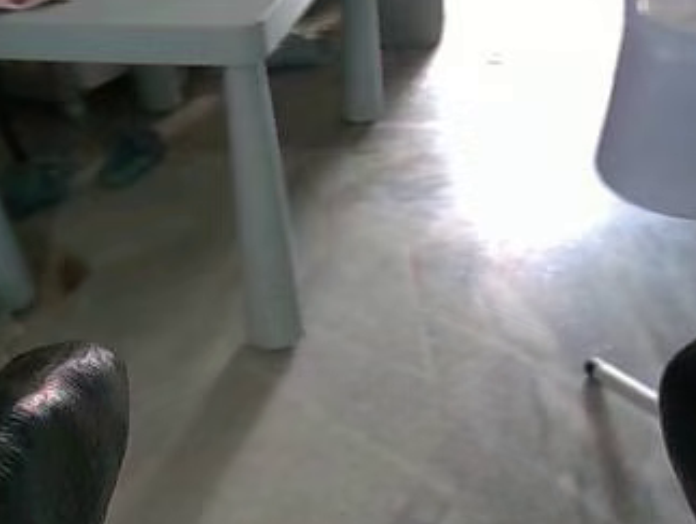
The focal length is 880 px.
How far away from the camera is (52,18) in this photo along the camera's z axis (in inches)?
39.82

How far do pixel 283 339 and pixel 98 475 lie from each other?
1087 mm

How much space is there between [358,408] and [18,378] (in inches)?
40.66

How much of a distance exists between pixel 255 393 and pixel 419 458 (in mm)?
235

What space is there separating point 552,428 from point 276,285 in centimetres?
39.0

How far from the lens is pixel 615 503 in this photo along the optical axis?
3.186 feet

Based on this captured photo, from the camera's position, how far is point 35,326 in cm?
124.5

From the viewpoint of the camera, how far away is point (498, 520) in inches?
37.76

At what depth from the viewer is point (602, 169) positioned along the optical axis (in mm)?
241

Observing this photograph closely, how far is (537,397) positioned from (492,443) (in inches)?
3.86

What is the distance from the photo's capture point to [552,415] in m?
1.077

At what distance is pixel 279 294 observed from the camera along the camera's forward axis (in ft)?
3.726

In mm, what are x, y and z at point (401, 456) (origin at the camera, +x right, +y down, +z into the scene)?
(65, 233, 1035)

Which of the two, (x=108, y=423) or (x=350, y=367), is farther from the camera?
(x=350, y=367)

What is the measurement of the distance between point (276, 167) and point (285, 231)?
88 mm

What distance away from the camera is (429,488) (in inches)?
39.23

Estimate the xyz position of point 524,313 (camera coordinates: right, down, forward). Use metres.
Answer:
(0.249, 0.074, 1.231)

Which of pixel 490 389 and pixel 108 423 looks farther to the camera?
pixel 490 389

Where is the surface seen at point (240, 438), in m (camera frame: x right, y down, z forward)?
(-0.133, 0.219, 1.067)

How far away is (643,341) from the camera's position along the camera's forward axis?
117.9cm
